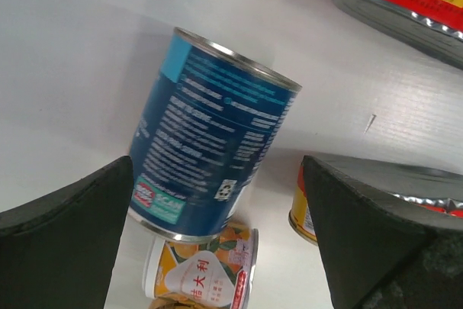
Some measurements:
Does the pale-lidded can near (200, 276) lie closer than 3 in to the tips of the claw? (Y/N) N
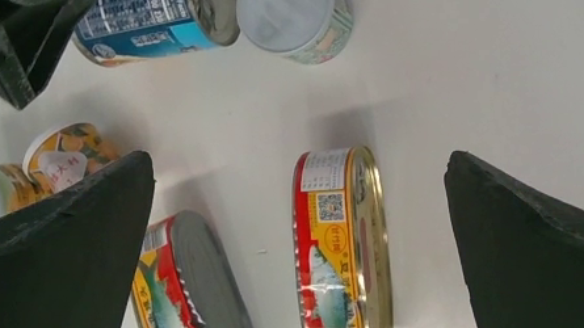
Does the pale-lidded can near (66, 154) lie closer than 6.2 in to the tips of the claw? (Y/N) N
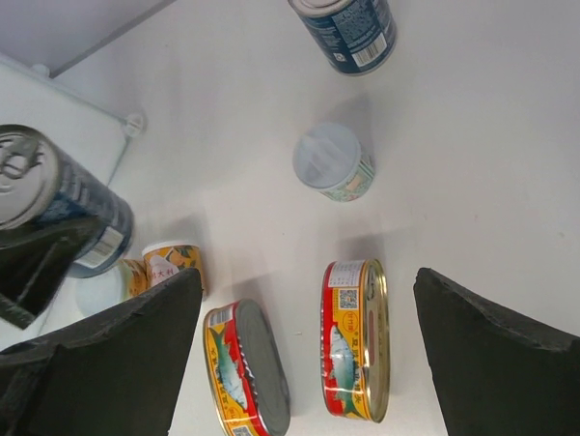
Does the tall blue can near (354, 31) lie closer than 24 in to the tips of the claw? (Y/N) Y
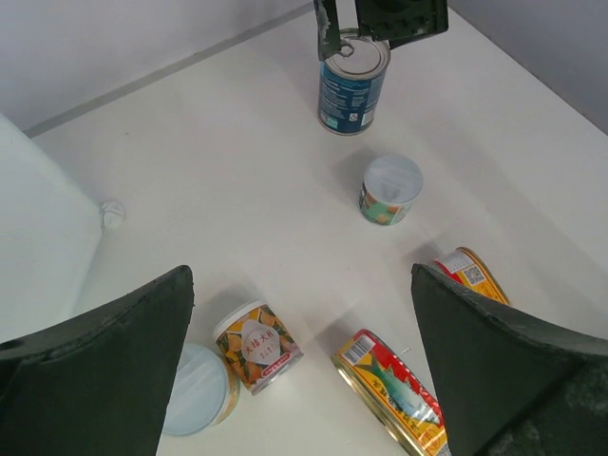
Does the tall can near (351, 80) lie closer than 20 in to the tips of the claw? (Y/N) Y
